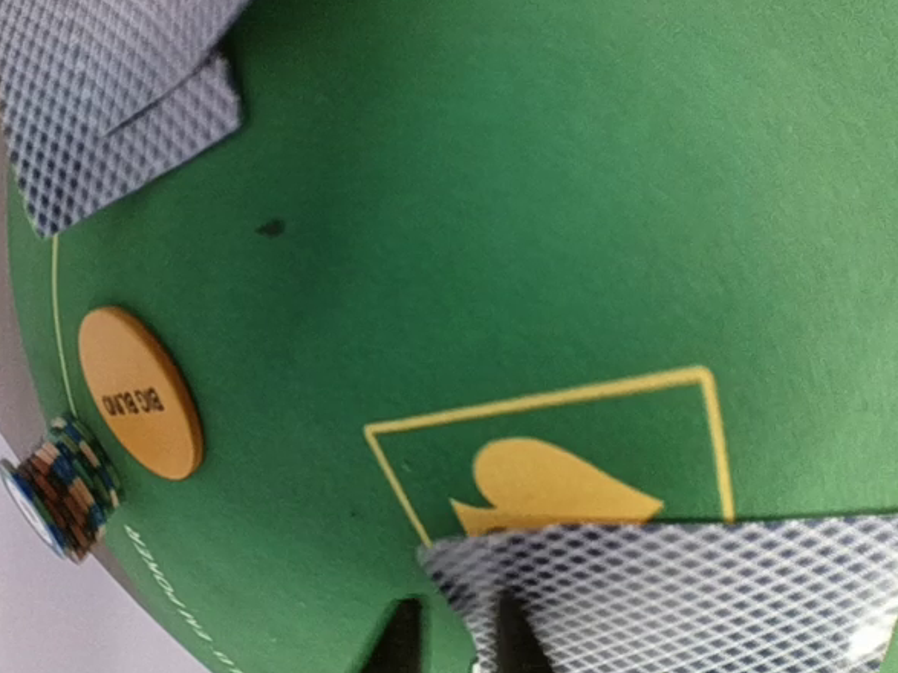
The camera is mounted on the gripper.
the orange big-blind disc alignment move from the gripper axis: left by 0.077 metres, then up by 0.034 metres
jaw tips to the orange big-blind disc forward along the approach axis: 0.031 metres
